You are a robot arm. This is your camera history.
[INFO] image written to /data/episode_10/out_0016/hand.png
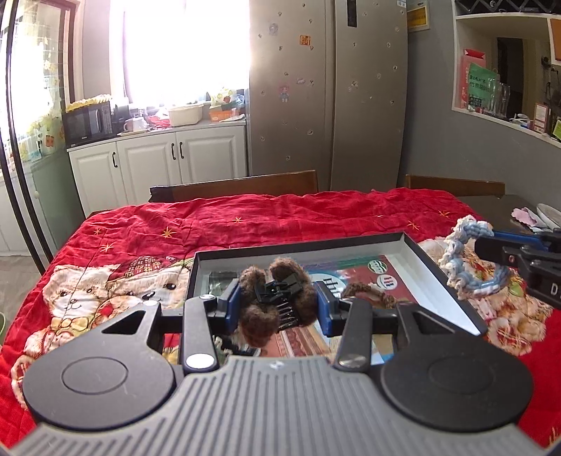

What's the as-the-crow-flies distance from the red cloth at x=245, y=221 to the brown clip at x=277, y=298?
~0.36 m
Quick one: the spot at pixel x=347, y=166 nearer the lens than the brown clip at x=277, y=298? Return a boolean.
false
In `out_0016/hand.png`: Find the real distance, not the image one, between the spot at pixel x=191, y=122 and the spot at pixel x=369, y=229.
~1.56 m
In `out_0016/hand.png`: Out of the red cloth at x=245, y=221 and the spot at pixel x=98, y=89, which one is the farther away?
the spot at pixel x=98, y=89
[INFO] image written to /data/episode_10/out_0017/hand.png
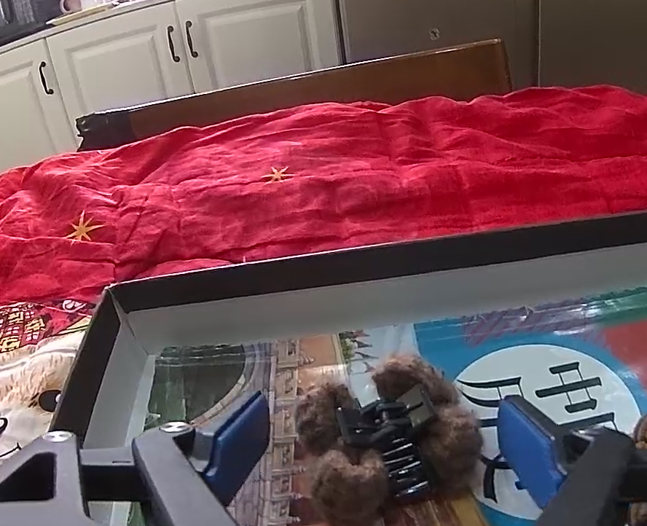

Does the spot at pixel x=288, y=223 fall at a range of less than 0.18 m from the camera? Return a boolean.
false
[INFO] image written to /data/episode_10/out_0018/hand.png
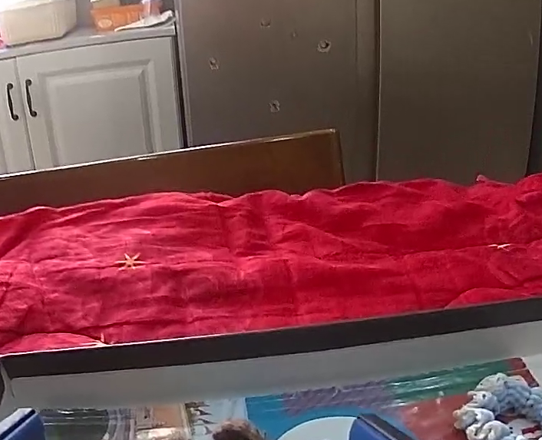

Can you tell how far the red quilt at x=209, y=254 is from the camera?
~0.41 m
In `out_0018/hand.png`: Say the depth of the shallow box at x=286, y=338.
~0.28 m
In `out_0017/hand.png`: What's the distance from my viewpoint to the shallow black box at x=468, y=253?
~0.21 m
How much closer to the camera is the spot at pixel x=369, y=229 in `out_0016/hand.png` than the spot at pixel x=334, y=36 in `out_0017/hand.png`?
1.01 m
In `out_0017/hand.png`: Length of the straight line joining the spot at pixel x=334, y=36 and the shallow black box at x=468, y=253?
~1.43 m
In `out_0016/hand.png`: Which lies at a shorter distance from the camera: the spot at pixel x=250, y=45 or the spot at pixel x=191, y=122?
the spot at pixel x=250, y=45
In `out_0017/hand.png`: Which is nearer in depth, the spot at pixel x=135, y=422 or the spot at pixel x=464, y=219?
the spot at pixel x=135, y=422
